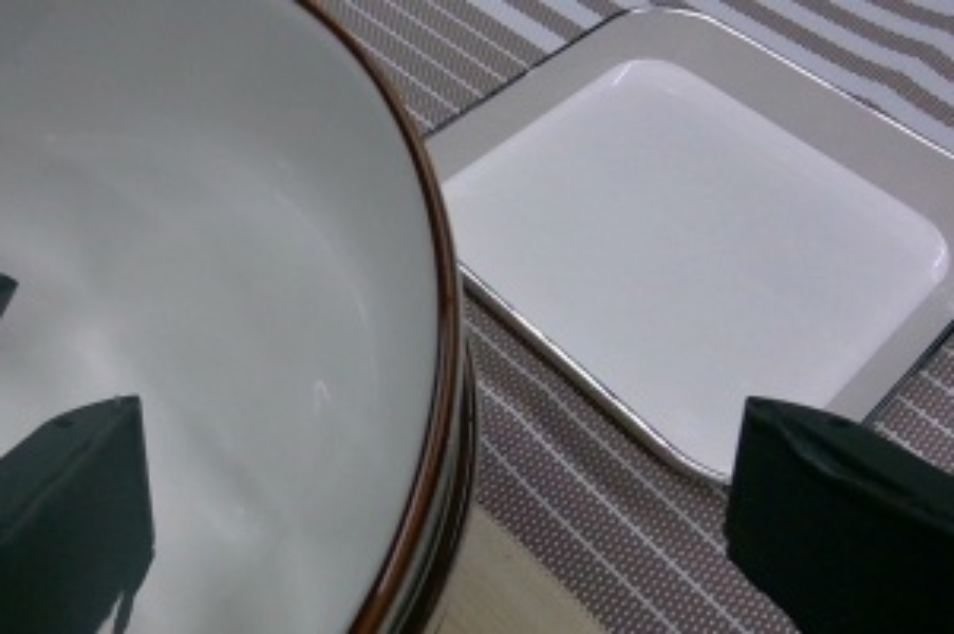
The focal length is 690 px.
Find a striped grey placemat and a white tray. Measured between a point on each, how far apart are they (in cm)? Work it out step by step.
Striped grey placemat: at (606, 515), depth: about 18.6 cm
White tray: at (733, 245), depth: about 22.6 cm
Gap across the image: about 9.8 cm
Depth gap = 22.6 - 18.6 = 4.0 cm
Distance = sqrt(gap across the image^2 + depth gap^2) = sqrt(9.8^2 + 4.0^2) = 10.6 cm
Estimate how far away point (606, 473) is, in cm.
19.1
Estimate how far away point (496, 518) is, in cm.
18.6
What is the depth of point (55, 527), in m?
0.07
